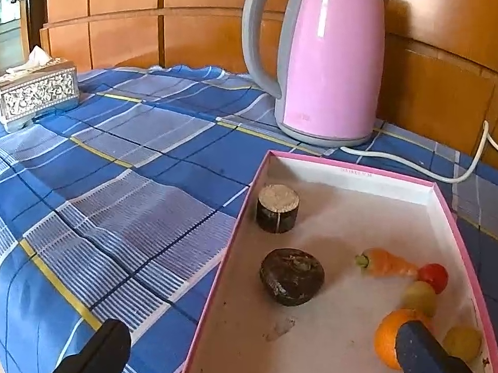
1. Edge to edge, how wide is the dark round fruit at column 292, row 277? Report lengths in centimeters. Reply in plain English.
The dark round fruit at column 292, row 277 is approximately 4.2 centimeters in width.
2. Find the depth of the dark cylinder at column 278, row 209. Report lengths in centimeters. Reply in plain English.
In this image, the depth of the dark cylinder at column 278, row 209 is roughly 25.5 centimeters.
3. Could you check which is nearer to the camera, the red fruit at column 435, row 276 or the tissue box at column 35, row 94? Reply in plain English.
Between the tissue box at column 35, row 94 and the red fruit at column 435, row 276, the nearer to the camera turns out to be the red fruit.
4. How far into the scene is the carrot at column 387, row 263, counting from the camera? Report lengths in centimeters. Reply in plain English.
Relative to the camera, the carrot at column 387, row 263 sits at a depth of 23.0 centimeters.
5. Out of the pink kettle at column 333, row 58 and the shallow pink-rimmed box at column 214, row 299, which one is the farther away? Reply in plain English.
Looking at the pink kettle at column 333, row 58 and the shallow pink-rimmed box at column 214, row 299, the one further back is the pink kettle.
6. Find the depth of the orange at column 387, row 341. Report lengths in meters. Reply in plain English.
In camera coordinates, the orange at column 387, row 341 has a depth of 0.166 meters.
